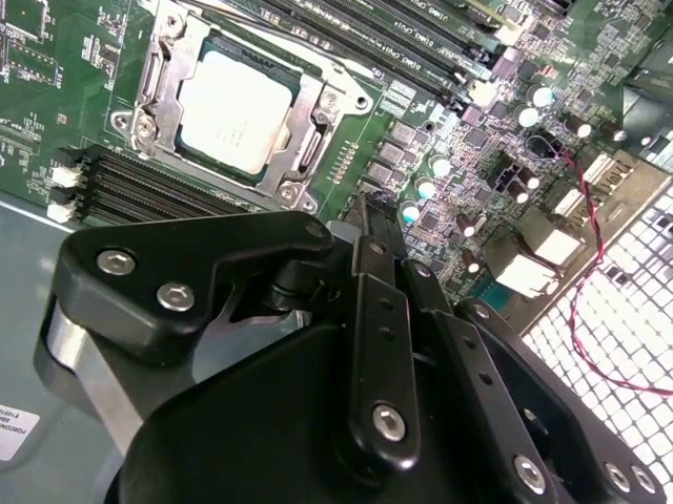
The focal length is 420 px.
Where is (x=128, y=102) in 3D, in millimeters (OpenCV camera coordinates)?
(-92, -66, 184)

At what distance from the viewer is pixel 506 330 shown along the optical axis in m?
0.116

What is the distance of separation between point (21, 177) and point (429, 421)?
0.743 ft

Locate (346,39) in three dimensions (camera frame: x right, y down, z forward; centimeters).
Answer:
(0.4, -8.5, 16.7)

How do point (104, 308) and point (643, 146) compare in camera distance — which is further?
point (643, 146)

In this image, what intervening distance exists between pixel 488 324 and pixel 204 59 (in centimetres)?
14.7

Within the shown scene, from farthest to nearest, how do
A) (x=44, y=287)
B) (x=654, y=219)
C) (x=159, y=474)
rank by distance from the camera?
(x=44, y=287) → (x=654, y=219) → (x=159, y=474)

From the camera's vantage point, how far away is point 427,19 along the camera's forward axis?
0.163 meters

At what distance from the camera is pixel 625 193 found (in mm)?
175

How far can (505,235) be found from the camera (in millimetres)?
204

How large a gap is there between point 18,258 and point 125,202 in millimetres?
52

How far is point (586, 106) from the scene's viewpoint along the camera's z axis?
179mm

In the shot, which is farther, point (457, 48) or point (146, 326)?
point (457, 48)

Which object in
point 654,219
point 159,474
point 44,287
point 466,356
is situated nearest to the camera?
point 159,474

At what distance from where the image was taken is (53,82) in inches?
7.13

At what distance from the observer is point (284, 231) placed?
108 millimetres

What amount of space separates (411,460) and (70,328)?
62 millimetres

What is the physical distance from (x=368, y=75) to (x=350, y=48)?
13 millimetres

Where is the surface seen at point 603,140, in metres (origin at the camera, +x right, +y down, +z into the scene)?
(0.120, -0.049, 0.184)

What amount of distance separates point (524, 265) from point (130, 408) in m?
0.171

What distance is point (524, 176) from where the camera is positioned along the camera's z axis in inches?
7.42

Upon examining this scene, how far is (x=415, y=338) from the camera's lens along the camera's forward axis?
104 mm

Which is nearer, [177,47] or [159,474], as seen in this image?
[159,474]
